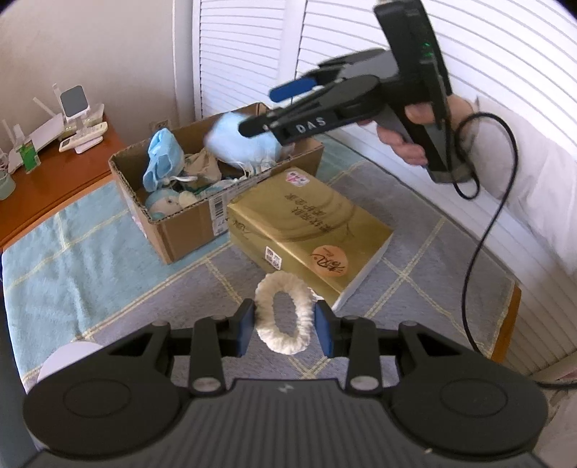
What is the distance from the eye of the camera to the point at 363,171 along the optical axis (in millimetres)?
385

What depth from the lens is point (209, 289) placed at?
25.0 cm

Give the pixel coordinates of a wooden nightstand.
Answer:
[54,176]

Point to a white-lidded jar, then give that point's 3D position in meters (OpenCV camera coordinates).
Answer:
[68, 356], at (-0.149, 0.078, 0.127)

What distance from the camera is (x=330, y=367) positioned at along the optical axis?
21.7cm

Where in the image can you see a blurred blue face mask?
(245, 140)

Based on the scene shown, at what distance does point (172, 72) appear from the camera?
0.72 meters

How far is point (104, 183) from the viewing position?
32.5 centimetres

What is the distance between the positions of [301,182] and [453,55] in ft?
0.91

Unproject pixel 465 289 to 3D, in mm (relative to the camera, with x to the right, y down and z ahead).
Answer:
(224, 58, 277)

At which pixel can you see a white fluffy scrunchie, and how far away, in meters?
(283, 317), 0.242 meters

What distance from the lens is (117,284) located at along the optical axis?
0.784 feet

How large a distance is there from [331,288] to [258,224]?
0.271 ft

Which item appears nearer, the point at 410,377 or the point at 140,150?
the point at 410,377

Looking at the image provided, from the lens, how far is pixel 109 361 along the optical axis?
0.06 m

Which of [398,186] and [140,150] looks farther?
[398,186]

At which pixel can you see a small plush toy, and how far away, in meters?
(162, 203), 0.242 meters

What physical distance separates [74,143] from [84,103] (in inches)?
3.90

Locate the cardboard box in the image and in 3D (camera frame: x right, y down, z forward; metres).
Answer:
(188, 230), at (-0.092, -0.012, 0.241)

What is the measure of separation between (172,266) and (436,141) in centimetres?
28.1

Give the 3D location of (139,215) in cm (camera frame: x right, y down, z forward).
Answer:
(-14.1, -2.7, 23.2)

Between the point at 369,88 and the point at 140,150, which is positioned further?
the point at 140,150

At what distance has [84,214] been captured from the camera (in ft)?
0.94
